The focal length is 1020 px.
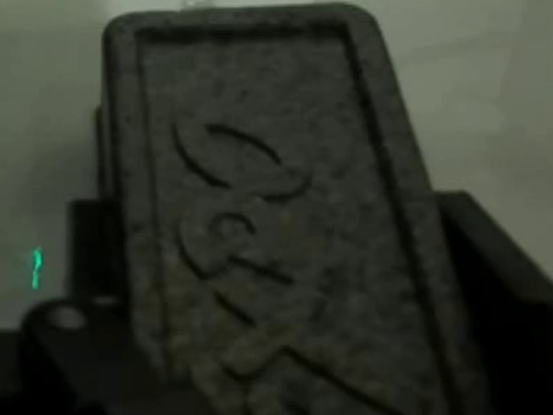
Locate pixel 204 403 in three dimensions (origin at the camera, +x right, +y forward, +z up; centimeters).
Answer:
(-0.7, 10.0, -1.9)

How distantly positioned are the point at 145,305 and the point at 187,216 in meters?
0.018

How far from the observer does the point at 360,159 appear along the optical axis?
0.166 metres

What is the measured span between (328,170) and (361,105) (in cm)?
1.6

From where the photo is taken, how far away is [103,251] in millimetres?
144

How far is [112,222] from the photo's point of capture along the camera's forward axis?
150 mm

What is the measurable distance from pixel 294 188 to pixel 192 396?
0.210 ft

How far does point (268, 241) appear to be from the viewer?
0.154 metres

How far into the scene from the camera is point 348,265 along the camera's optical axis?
0.153 meters

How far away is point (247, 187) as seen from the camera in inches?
6.28

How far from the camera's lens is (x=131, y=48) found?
0.172 meters

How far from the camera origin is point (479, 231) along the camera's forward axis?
158 mm

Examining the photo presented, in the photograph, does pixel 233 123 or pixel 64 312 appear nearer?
pixel 64 312

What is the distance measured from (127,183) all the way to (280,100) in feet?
0.104

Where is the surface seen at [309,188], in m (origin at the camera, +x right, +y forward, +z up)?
(0.005, 0.161, 0.003)

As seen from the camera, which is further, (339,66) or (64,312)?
(339,66)

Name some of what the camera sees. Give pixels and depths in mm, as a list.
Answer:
- dark grey oblong duster (268,87): 173 mm
